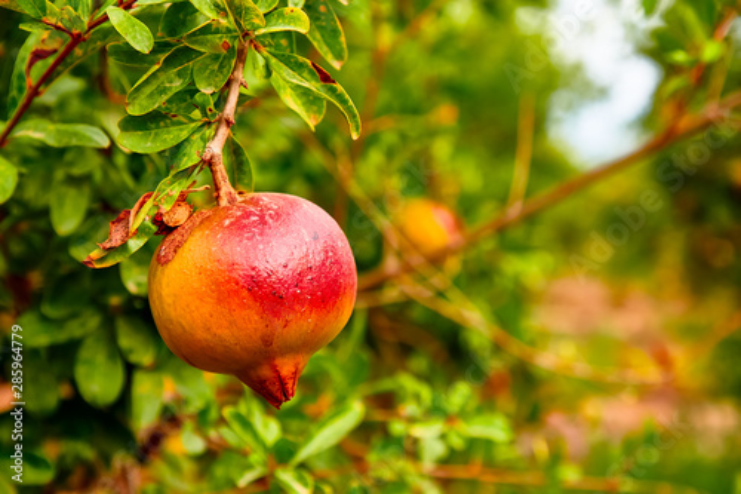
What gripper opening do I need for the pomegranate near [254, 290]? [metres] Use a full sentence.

A gripper closing on the pomegranate near [254, 290] needs an opening of about 0.075 metres.

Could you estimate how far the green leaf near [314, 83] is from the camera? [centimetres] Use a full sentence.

Seen from the camera, the green leaf near [314, 83] lies at a depth of 37.3 centimetres.

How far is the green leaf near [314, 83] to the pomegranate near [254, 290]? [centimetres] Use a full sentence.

A string stretched from the green leaf near [314, 83] to the pomegranate near [254, 290] would measure 8.3 centimetres.

